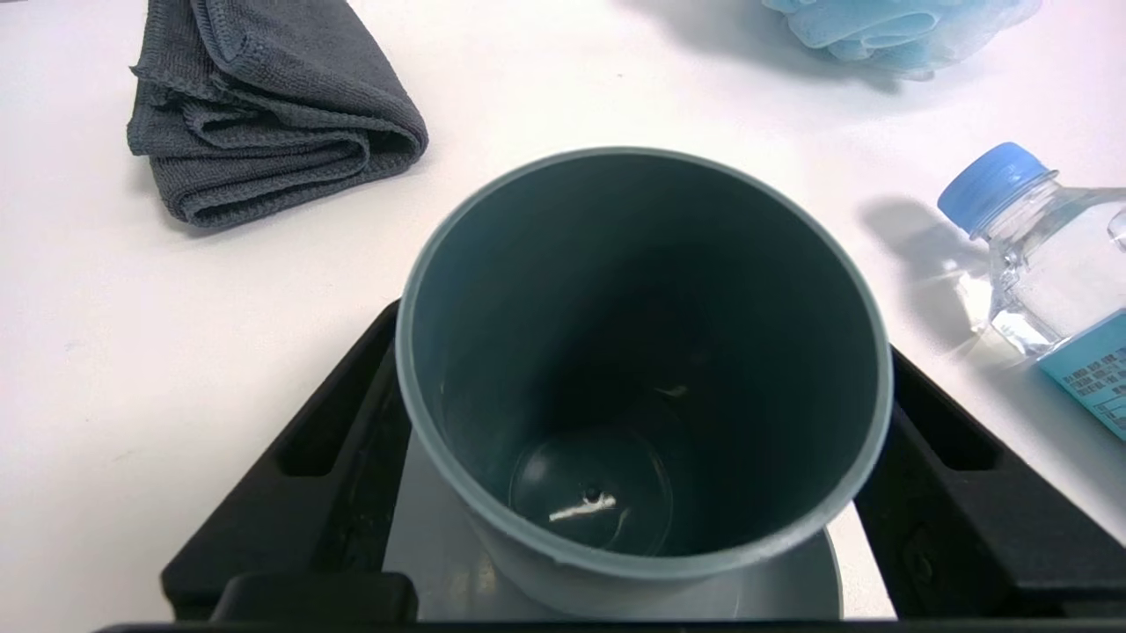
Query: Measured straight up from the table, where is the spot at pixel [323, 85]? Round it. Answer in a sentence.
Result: It's 5 cm up.
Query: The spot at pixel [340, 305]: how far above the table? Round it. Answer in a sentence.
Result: It's 0 cm up.
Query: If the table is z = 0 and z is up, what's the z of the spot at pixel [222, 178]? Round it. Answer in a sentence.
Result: It's 2 cm up.
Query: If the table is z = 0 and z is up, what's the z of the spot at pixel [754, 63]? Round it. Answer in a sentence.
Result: Its height is 0 cm.
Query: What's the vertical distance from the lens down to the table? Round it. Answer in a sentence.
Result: It's 18 cm up.
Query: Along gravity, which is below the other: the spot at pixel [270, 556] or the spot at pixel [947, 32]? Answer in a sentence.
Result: The spot at pixel [947, 32] is lower.
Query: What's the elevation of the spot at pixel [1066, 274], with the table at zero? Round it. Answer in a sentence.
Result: Its height is 4 cm.
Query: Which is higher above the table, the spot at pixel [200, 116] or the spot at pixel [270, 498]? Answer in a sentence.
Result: The spot at pixel [270, 498] is higher.
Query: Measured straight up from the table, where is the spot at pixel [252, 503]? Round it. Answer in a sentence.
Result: Its height is 10 cm.
